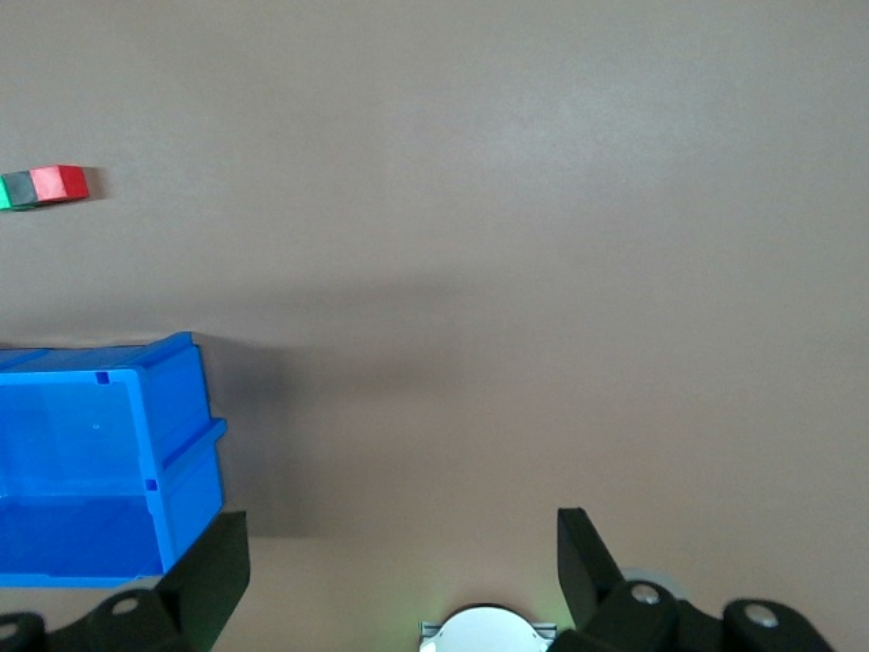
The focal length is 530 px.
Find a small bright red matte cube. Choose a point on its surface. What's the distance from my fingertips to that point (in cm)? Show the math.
Where the fingertips would meet: pixel (403, 519), depth ≈ 16.4 cm
Small bright red matte cube: pixel (56, 182), depth ≈ 57.2 cm
Forward = object depth − fingertip depth = 57.2 − 16.4 = 40.8 cm
Right of the fingertips ≈ -40.9 cm
Down from the fingertips ≈ -22.0 cm
Total distance = √(forward² + right² + down²) = √(40.8² + (-40.9)² + (-22.0)²) = 61.8 cm
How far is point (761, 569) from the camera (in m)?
0.659
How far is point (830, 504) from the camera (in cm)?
62.9
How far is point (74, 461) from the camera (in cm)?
70.4
